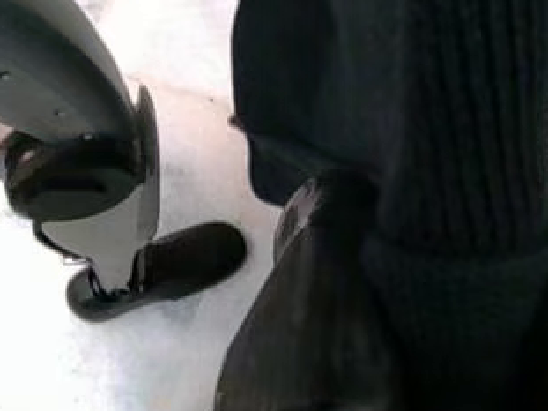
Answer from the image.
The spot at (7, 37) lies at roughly 33 cm from the camera.
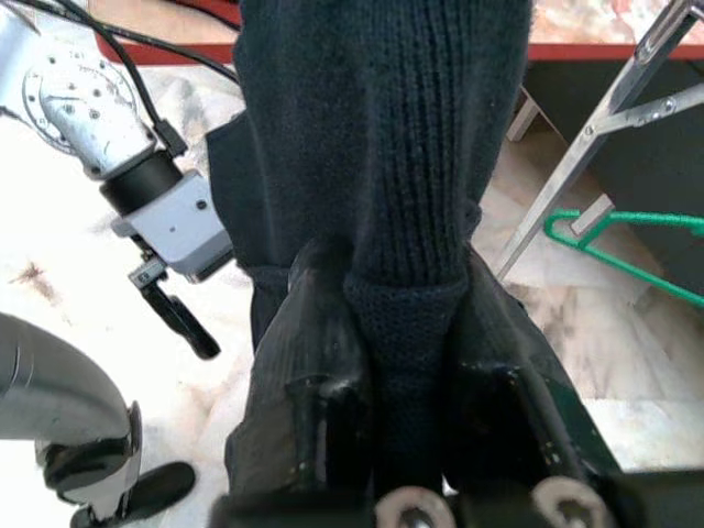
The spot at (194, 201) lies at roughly 27 cm from the camera.
